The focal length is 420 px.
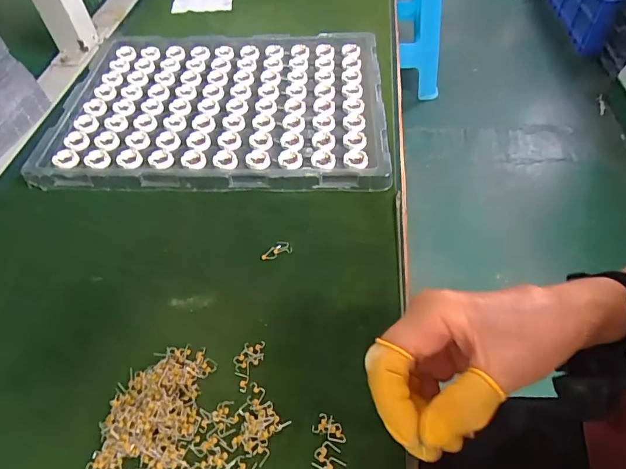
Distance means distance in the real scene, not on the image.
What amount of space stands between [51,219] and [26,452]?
19.9cm

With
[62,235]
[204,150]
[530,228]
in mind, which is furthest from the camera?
[530,228]

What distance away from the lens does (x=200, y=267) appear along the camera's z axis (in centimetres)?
34.5

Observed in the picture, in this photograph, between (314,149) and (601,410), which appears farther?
(314,149)

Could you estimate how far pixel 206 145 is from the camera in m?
0.422

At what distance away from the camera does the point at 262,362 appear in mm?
294

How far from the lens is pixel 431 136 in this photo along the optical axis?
149.4cm

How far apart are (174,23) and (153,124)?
255 millimetres

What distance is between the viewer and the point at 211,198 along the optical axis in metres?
0.391

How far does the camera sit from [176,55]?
52.7cm

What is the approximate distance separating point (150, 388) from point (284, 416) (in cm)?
8.8

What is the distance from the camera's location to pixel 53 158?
40.7cm

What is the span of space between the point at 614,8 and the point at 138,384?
198.2cm

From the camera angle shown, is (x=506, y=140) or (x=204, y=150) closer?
(x=204, y=150)

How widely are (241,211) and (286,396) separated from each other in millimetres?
169

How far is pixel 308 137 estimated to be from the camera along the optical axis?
0.423m

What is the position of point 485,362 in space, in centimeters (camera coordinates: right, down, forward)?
(8.5, 6.4, 21.0)

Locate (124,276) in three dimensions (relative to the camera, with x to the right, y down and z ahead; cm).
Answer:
(-15.3, 3.4, 33.9)

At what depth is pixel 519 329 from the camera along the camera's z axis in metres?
0.218

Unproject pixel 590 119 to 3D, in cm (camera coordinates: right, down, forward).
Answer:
(98.9, -41.0, 150.7)

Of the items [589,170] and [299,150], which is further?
[589,170]

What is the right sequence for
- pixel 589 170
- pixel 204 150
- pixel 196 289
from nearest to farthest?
pixel 196 289
pixel 204 150
pixel 589 170

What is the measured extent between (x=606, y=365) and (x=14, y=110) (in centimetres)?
57.4
